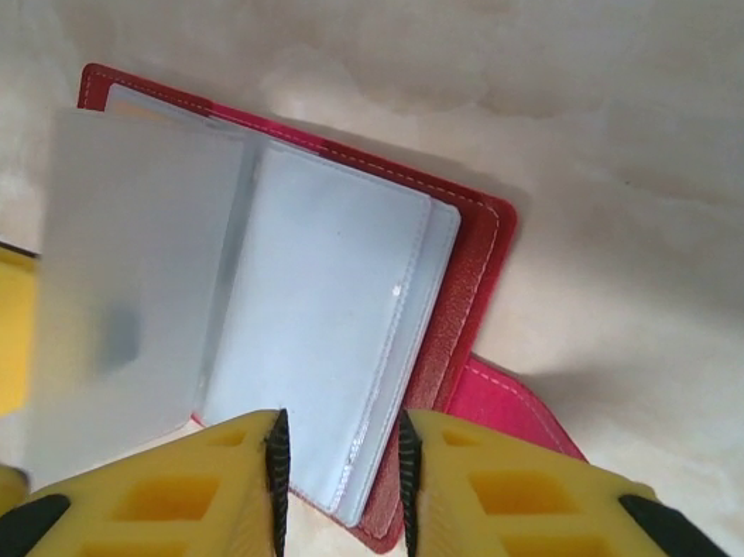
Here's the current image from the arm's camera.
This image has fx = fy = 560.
the pocket leaf at [129, 306] left-right relation to gripper: left
fingers to the pocket leaf at [129, 306] forward along the tool axis: 5.8 centimeters
